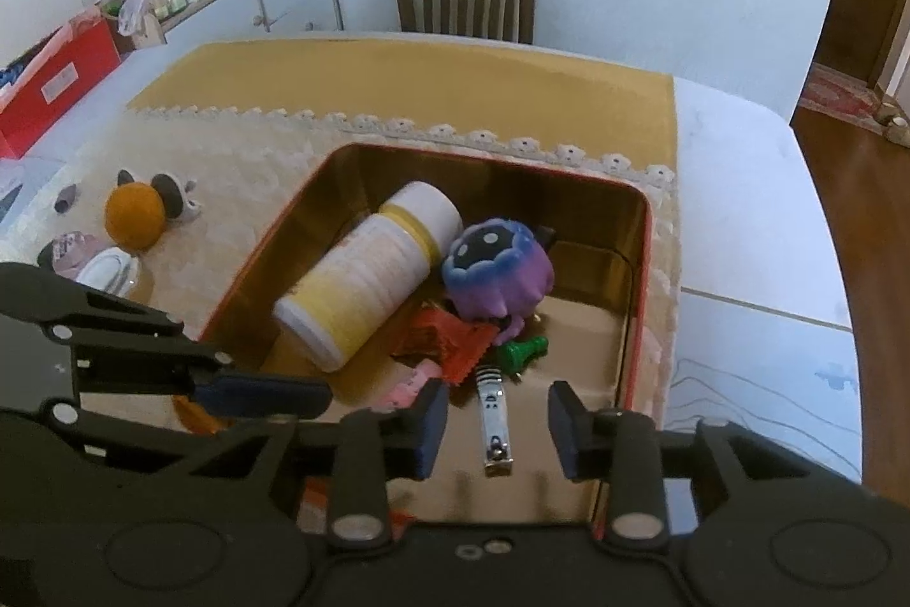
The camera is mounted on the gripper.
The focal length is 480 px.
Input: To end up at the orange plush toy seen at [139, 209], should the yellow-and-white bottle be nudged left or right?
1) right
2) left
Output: 2
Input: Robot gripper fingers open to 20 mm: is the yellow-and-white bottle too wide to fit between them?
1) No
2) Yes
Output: 2
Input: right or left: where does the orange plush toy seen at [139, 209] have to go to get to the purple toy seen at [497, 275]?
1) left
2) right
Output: 2
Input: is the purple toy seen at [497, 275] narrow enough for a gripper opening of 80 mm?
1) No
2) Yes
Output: 2
